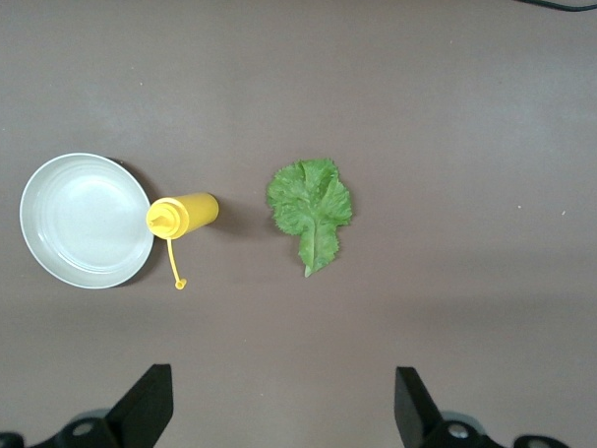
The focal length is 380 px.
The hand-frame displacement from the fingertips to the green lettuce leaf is 1.2 cm to the right, 5.9 cm up and 38.7 cm forward.
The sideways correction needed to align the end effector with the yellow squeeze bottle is 13.1 cm to the left.
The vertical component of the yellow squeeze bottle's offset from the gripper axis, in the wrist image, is 5.3 cm up.
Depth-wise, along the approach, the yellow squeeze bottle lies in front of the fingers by 27.4 cm.
